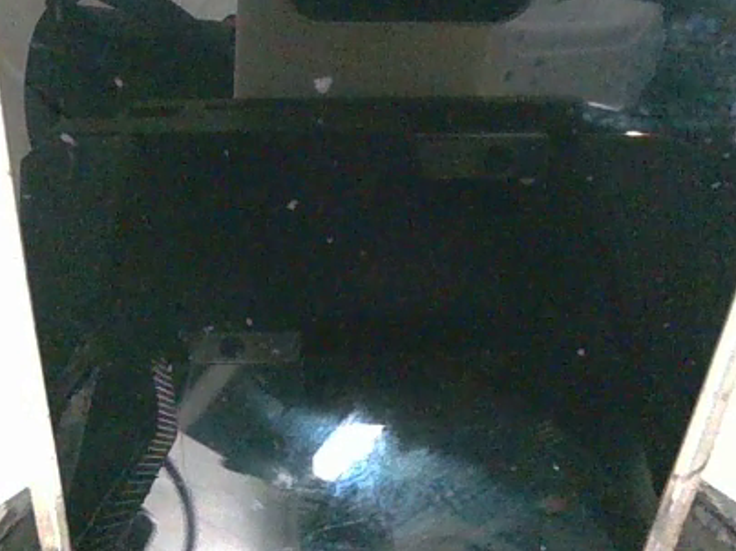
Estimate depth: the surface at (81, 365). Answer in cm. Looks like 7.5 cm.
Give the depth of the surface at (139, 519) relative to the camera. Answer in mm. Close to 83 mm.
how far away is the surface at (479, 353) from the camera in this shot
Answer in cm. About 7.5 cm.
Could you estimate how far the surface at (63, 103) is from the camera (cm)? The depth is 6.5 cm.
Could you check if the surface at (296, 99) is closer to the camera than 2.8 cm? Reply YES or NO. NO
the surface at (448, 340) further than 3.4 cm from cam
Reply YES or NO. YES
